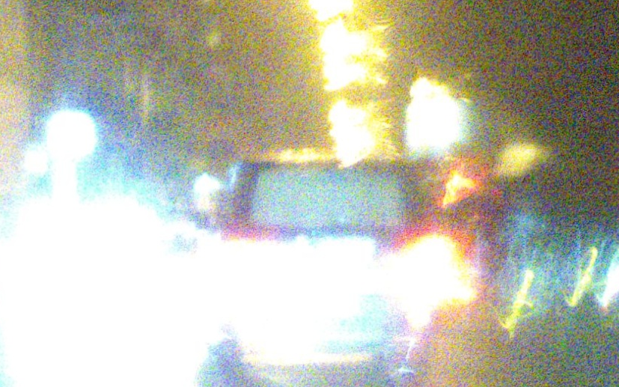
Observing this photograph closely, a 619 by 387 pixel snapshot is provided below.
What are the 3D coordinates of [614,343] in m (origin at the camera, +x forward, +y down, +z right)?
(27.04, 1.58, 3.22)

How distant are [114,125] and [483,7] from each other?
119 feet

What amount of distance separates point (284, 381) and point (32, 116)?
50.2m

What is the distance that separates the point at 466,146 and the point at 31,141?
119 feet

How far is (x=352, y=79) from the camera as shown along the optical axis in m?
36.2

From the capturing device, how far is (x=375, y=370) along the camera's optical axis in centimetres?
2147

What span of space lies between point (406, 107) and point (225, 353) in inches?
589

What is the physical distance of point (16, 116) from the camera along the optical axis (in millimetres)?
70979

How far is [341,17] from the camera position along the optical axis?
36.1 meters

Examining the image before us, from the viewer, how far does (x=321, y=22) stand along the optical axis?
36184mm

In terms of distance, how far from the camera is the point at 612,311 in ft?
110

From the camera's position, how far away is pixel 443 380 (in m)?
21.4

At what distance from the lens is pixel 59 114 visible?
71070mm

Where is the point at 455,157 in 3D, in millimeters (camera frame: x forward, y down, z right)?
(36139, -508, 2053)

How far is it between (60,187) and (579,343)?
44670 mm

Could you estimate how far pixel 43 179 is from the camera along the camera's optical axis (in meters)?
71.0

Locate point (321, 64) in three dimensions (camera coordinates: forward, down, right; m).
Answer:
(36.14, -1.82, 0.17)
